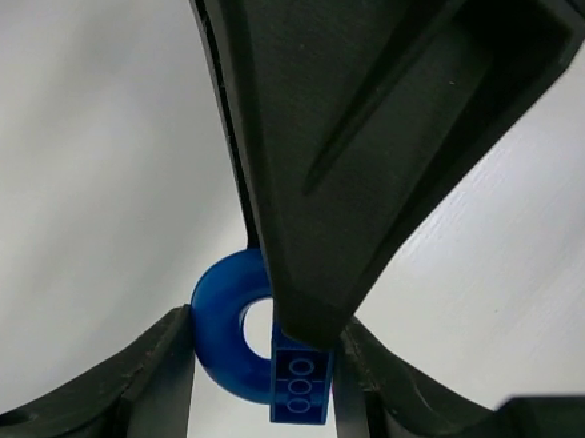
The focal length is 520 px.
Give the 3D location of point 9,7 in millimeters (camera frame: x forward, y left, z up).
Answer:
(250, 133, 100)

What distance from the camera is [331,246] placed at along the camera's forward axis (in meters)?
0.11

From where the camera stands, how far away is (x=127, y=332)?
0.28m

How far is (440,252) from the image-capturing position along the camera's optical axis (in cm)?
31.6

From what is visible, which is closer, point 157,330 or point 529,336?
point 157,330

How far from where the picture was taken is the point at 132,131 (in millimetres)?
269

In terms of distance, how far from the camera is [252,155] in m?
0.10

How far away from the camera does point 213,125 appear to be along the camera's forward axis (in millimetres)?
278

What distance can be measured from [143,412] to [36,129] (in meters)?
0.21

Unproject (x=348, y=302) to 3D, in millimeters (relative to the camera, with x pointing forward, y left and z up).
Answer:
(111, -12, -18)

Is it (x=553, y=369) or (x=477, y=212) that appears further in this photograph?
(x=553, y=369)

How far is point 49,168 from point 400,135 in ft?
0.70

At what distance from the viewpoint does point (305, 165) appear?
0.324ft

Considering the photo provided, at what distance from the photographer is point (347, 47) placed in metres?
0.09

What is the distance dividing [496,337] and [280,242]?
0.28m

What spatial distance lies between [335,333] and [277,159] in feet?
0.14

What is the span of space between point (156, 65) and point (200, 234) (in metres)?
0.09

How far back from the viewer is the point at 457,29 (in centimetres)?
10.0

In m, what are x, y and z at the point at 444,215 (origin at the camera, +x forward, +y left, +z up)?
(0.313, -0.091, 0.002)

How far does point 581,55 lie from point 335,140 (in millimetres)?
291

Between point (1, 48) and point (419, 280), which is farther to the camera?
point (419, 280)

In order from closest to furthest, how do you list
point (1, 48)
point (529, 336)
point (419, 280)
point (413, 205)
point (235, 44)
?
point (235, 44) < point (413, 205) < point (1, 48) < point (419, 280) < point (529, 336)

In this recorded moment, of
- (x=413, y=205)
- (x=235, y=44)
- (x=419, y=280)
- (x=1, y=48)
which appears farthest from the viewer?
(x=419, y=280)
